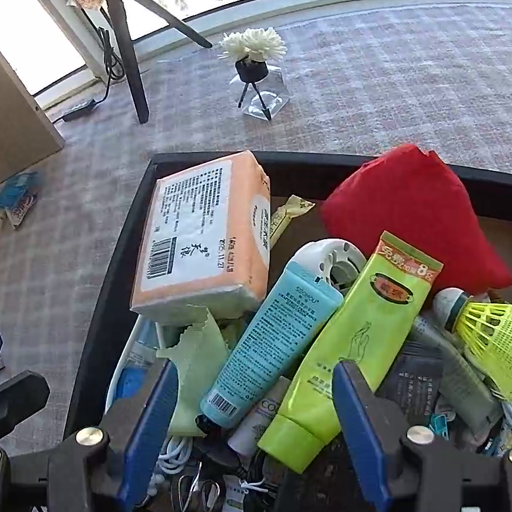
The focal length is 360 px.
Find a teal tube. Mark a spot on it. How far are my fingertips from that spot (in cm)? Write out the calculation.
Where the fingertips would meet: pixel (257, 372), depth ≈ 12.9 cm
Teal tube: pixel (274, 345), depth ≈ 20.4 cm
Ahead = object depth - fingertip depth = 20.4 - 12.9 = 7.5 cm
Right of the fingertips ≈ 1.0 cm
Down from the fingertips ≈ 0.5 cm
Distance = √(ahead² + right² + down²) = √(7.5² + 1.0² + 0.5²) = 7.6 cm
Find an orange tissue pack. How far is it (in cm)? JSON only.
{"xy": [206, 245], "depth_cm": 22.3}
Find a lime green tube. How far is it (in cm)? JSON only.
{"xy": [350, 345], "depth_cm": 19.0}
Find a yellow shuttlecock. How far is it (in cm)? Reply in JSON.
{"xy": [506, 339], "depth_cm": 16.3}
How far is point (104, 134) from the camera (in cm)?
44.1
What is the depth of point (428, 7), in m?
0.380
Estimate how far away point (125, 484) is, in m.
0.065
